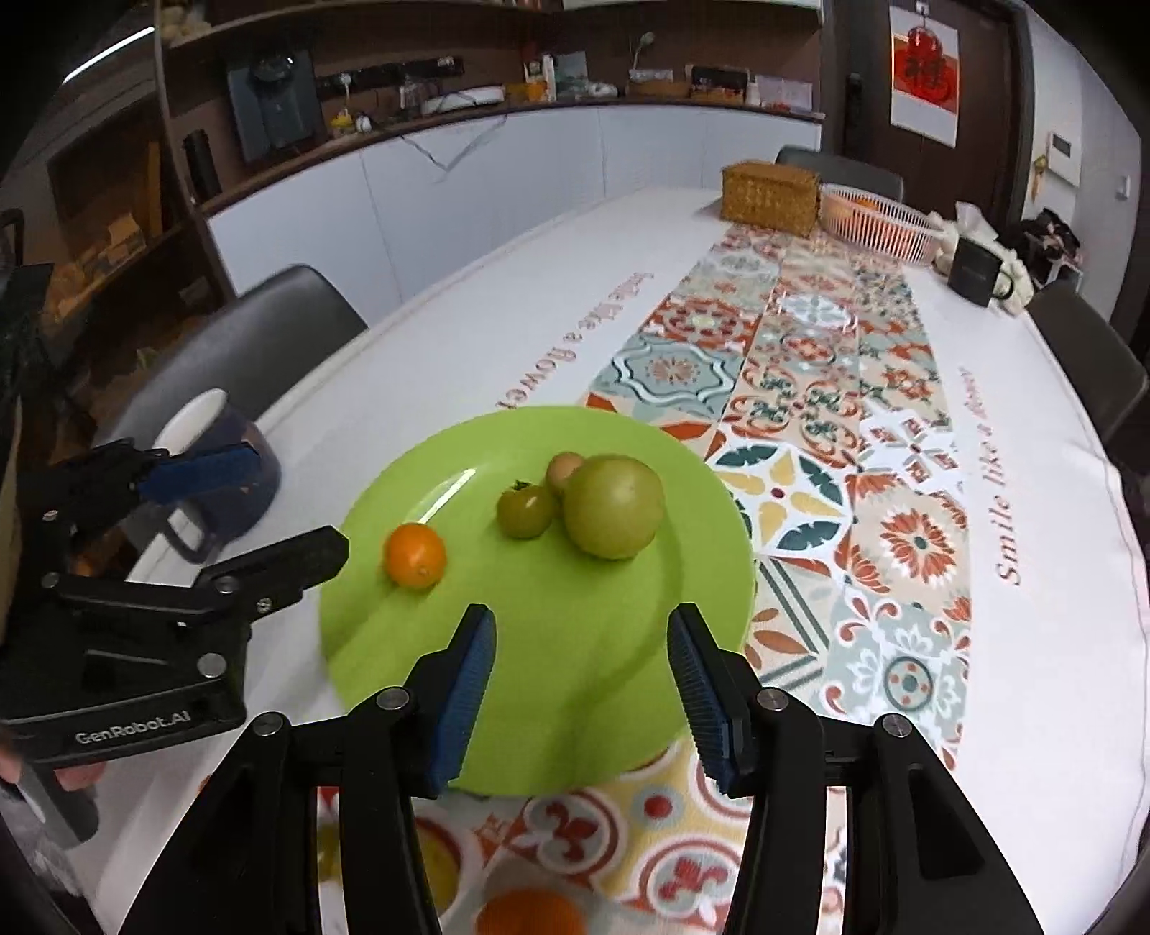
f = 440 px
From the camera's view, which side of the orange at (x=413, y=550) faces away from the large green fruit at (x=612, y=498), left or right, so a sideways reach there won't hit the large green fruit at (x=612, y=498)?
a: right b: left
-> b: left
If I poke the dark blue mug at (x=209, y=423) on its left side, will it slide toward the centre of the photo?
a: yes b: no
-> a: yes
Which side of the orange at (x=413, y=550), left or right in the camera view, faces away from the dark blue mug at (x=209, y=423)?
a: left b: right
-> b: right
